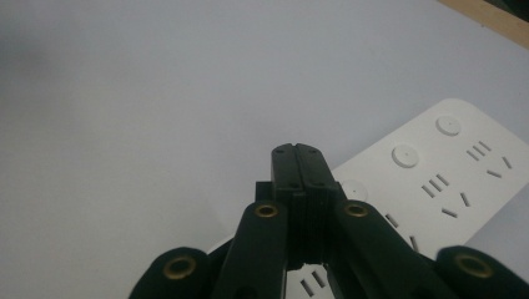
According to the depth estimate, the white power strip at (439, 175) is 6 inches from the camera.
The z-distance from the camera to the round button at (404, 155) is 6 inches.
